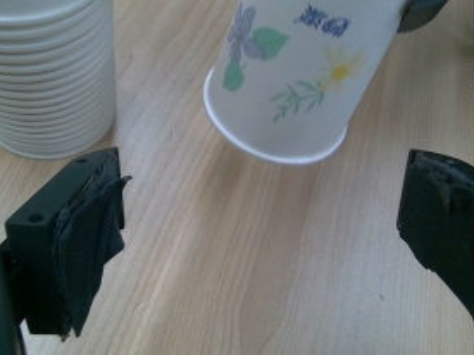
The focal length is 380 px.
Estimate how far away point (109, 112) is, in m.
0.209
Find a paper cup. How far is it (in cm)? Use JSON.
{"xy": [319, 11], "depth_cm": 11.5}
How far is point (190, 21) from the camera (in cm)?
27.4
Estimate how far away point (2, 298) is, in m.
0.056
